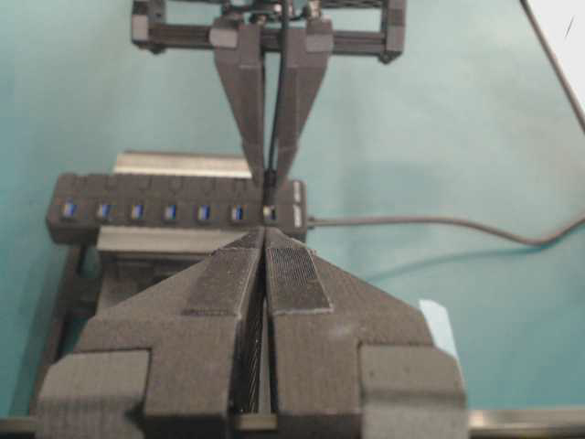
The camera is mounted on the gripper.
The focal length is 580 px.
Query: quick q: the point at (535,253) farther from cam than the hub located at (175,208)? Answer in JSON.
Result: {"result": true}
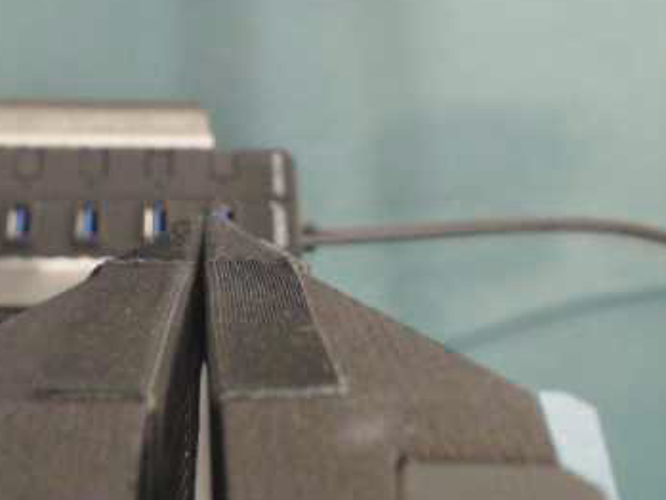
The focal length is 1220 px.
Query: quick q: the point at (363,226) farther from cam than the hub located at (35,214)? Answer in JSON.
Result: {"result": true}
